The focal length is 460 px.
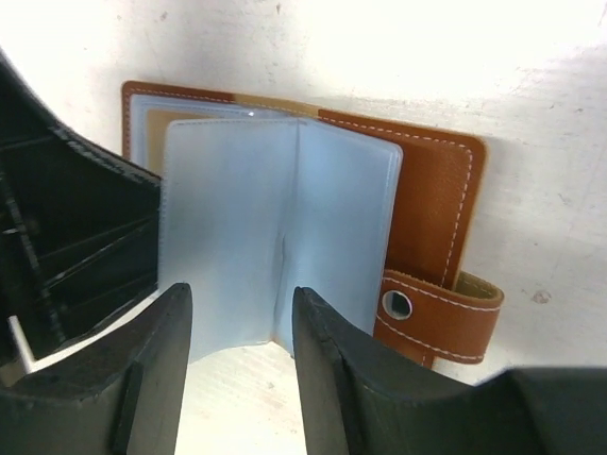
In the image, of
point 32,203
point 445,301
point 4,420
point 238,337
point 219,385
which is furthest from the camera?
point 219,385

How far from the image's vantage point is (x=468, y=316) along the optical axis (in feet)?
0.475

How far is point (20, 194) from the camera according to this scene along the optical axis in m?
0.118

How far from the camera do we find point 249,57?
180 mm

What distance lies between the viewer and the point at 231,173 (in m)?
0.160

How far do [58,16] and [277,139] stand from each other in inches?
5.62

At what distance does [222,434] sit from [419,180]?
177mm

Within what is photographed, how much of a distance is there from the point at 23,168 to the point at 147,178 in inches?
1.55

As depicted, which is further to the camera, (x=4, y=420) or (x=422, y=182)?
(x=422, y=182)

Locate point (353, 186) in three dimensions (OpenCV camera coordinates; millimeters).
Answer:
(16, -14, 157)

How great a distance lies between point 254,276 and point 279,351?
50 mm

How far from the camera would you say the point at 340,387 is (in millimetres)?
75

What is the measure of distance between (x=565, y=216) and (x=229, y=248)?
4.33 inches

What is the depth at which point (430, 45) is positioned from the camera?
15.3 cm

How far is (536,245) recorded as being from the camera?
0.156 meters

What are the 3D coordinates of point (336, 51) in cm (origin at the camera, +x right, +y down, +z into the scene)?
(1.1, -6.2, 16.6)

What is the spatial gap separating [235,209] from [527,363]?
0.115 meters

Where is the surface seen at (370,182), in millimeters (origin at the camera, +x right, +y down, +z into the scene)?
(21, -15, 153)

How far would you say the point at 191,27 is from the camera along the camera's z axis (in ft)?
0.614

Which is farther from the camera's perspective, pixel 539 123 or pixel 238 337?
pixel 238 337

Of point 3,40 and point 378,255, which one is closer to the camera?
point 378,255

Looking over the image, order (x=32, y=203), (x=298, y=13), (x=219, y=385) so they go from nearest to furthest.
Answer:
(x=32, y=203) < (x=298, y=13) < (x=219, y=385)

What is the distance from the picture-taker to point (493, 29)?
14.5 cm
